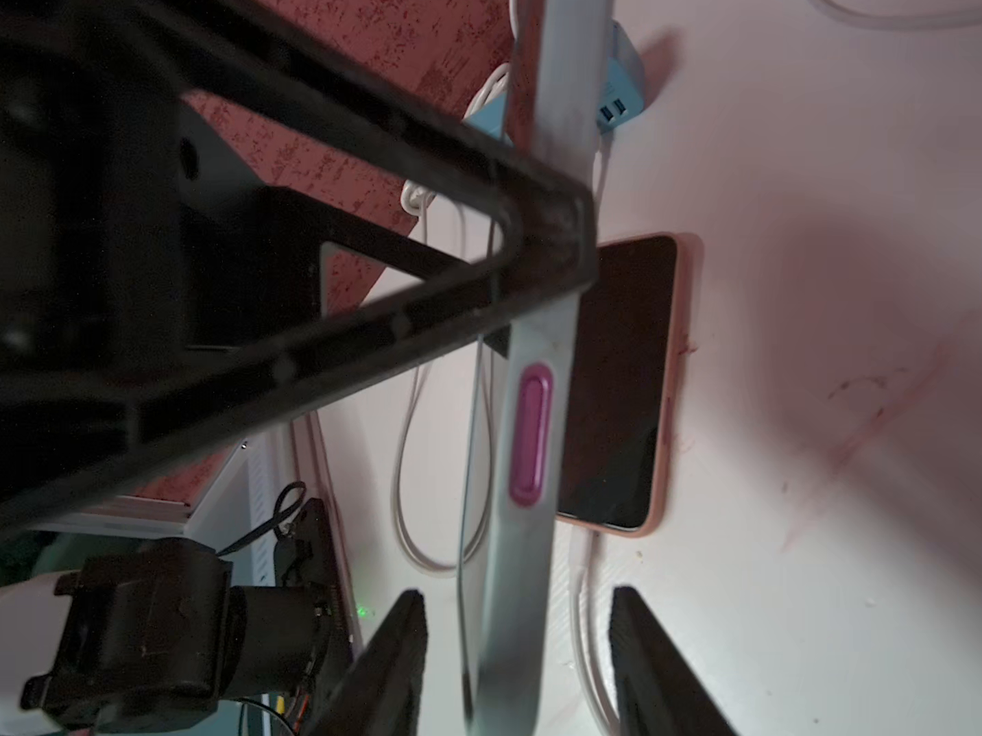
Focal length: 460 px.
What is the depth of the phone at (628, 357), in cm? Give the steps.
Physical span ≈ 14.7 cm
Edge pixels: (608, 532), (642, 236)
Apparent span = √((642 - 608)² + (532 - 236)²) = 298 px
Distance from the camera = focal length · physical span / apparent span = 460 · 14.7 / 298 = 22.7 cm
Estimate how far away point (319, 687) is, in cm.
31.3
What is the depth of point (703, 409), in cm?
21.8
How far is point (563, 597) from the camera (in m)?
0.234
